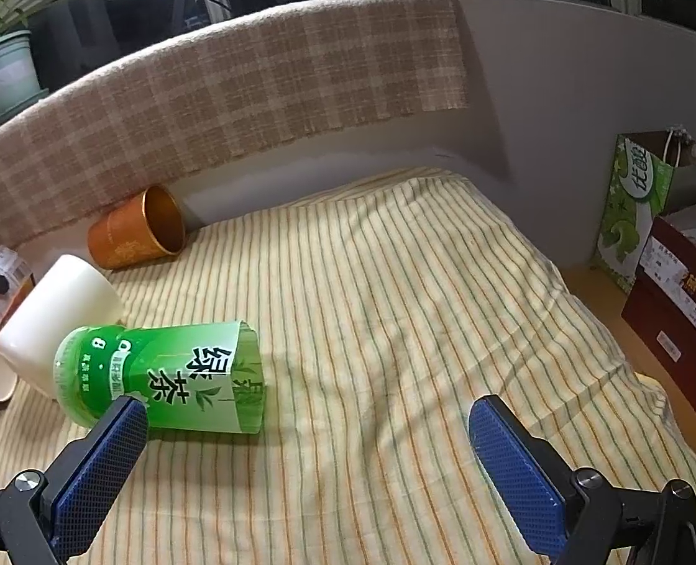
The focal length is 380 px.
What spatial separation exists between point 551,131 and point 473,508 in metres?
0.46

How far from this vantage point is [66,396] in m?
0.16

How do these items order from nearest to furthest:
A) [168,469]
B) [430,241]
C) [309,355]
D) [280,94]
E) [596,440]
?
[596,440] < [168,469] < [309,355] < [430,241] < [280,94]

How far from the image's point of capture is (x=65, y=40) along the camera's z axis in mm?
704

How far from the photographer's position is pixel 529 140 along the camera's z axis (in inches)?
16.62

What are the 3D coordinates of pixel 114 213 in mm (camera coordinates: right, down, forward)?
(-221, -67, 311)

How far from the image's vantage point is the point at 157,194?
332 millimetres

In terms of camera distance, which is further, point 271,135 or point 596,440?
point 271,135

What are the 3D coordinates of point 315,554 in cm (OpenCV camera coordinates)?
(-1.2, 12.3, 14.1)

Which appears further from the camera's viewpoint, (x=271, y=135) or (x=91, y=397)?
(x=271, y=135)

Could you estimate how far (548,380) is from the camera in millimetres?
188

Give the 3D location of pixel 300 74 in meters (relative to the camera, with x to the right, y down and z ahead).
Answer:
(-0.039, -0.188, 0.307)

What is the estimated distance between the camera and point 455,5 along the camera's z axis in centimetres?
29.4

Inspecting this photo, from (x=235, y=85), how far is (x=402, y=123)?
17.2cm

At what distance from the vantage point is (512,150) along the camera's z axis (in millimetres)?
427

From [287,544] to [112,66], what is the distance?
15.14 inches

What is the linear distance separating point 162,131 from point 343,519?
13.19 inches

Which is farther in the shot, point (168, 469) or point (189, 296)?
point (189, 296)

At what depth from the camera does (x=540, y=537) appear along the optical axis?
0.06 metres

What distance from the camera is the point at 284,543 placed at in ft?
0.48

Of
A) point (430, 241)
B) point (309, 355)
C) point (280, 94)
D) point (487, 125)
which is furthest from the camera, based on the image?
point (487, 125)

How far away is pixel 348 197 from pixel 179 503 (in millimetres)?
288

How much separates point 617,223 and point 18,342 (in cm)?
75.3
